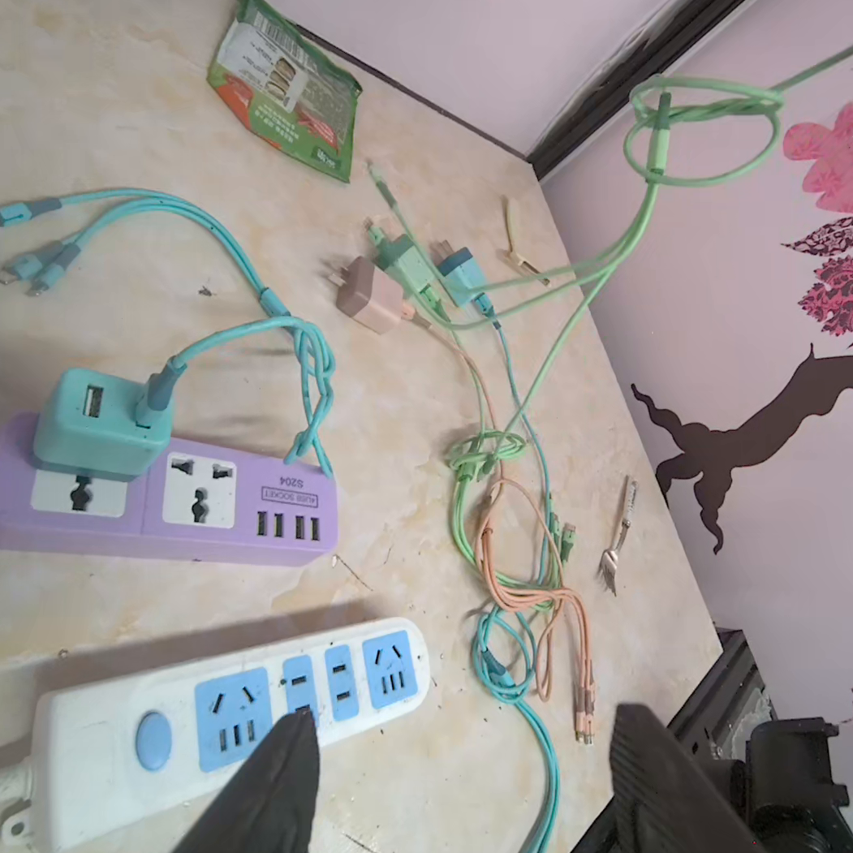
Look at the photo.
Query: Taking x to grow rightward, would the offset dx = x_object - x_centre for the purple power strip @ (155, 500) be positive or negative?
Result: negative
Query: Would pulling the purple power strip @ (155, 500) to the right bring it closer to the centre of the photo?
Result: yes
